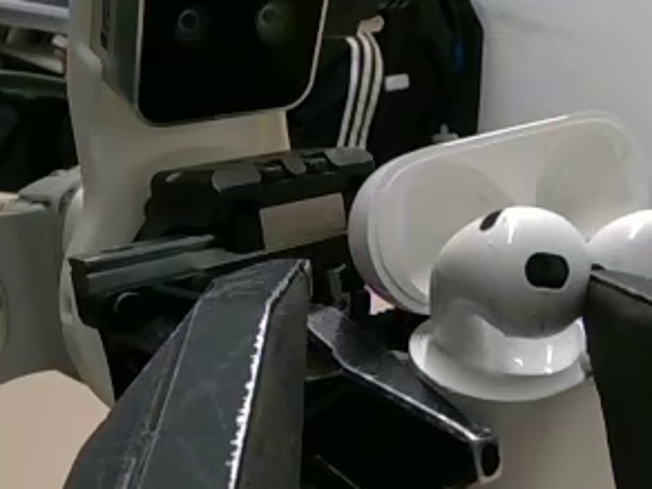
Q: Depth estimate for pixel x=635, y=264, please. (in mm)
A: Approximately 117 mm.
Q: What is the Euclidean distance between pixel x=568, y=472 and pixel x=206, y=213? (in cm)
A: approx 8.4 cm
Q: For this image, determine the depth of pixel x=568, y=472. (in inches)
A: The camera is 4.8 in from pixel x=568, y=472.
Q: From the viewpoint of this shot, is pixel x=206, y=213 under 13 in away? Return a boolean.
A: true
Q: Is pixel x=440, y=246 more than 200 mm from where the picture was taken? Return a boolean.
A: false
